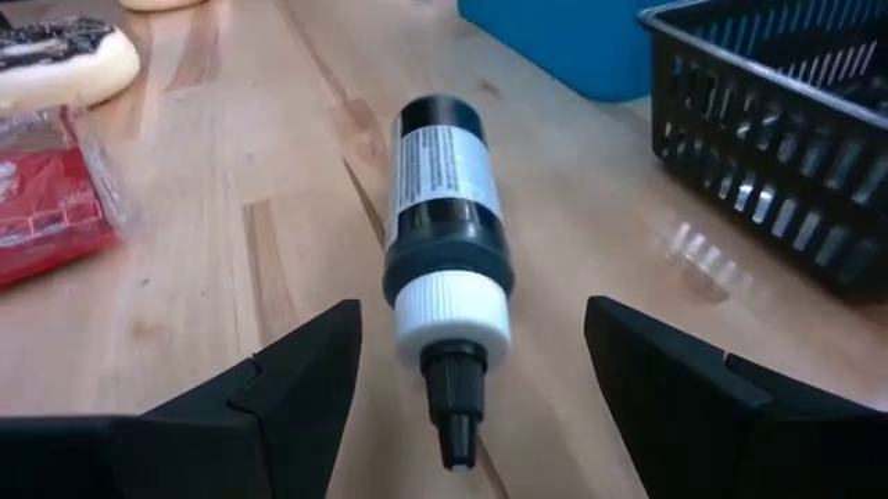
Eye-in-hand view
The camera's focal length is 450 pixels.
**Question:** If I flick the black basket seen at (769,97) sideways toward whichever left-or-right border of the image is closest, does it go right or left? Answer in JSON.
**Answer:** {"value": "right"}

**Question:** Suppose a robot drags the black basket seen at (769,97) a little to the left. Relative to the image, is that toward the centre or away from the centre? Answer in JSON.
**Answer:** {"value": "toward the centre"}

